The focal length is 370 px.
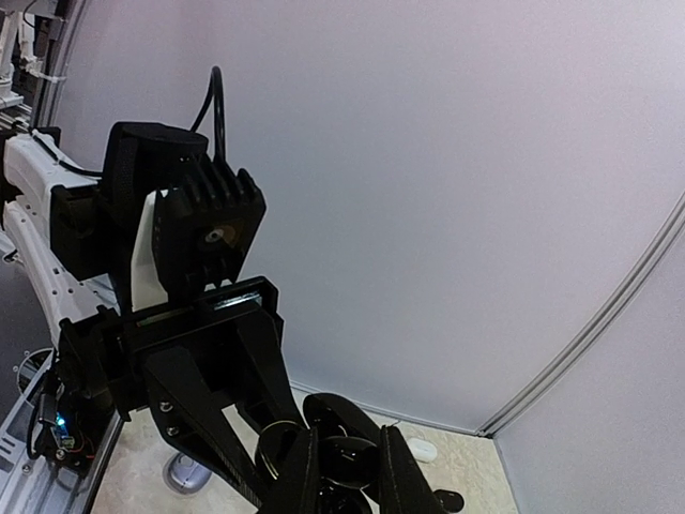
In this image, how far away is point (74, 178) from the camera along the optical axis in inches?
10.55

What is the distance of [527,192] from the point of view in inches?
19.40

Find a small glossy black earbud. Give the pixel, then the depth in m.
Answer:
(349,457), 0.086 m

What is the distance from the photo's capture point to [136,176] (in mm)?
186

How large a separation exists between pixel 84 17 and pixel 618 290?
3.308 ft

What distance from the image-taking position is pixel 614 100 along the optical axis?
0.42m

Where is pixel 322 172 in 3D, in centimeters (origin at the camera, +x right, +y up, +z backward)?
(-2.8, 10.8, -46.8)

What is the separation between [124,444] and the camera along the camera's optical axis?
0.34 metres

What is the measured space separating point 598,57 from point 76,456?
848 millimetres

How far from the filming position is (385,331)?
0.60 meters

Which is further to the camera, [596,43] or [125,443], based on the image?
[596,43]

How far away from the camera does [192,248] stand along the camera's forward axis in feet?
0.40

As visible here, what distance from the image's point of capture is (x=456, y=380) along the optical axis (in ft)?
2.19

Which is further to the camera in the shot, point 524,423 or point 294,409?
point 524,423

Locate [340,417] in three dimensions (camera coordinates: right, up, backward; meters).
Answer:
(-0.001, -0.054, -0.114)

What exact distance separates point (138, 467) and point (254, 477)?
337 millimetres

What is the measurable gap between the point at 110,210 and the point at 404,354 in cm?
53.6

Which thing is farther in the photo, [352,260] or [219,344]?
[352,260]
